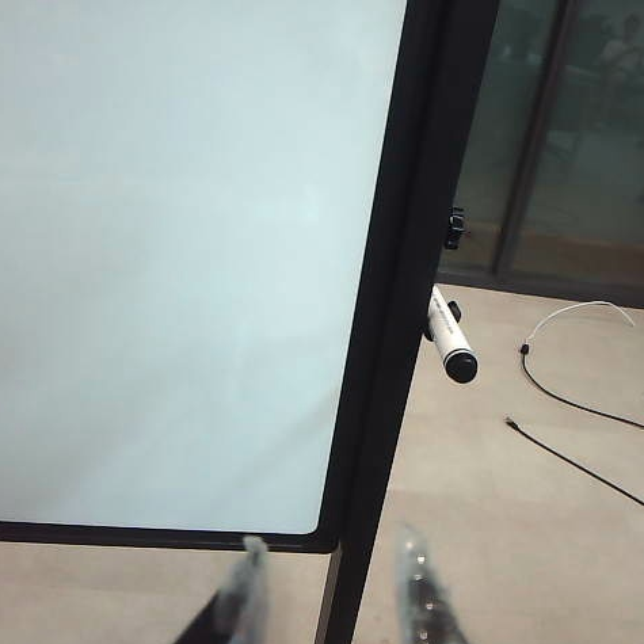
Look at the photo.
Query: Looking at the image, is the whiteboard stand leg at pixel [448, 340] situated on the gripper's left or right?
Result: Right
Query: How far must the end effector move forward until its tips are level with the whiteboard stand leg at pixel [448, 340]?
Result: About 0.181 metres
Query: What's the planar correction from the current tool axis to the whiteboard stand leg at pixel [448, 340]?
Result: 0.032 metres to the right and 0.077 metres down
